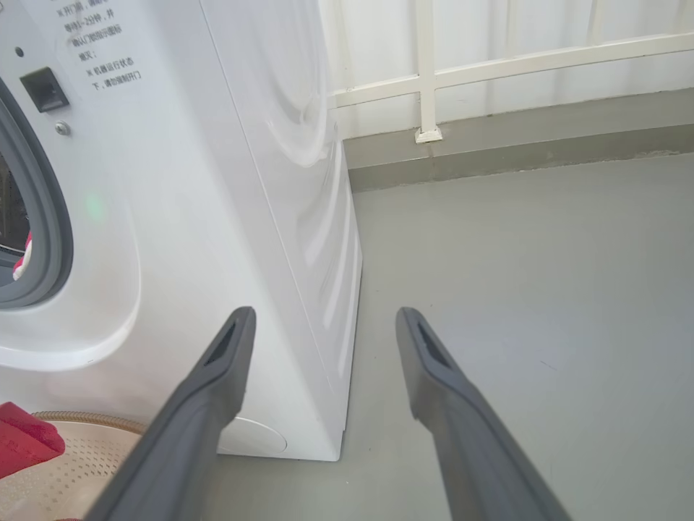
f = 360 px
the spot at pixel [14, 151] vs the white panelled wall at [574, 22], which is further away white panelled wall at [574, 22]
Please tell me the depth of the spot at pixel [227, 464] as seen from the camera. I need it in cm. 43.2
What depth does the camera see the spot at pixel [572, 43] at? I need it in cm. 81.1
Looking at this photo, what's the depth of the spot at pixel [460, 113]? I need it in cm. 97.3
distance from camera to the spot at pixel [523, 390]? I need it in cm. 44.8
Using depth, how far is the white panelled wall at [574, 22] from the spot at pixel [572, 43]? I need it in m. 0.043
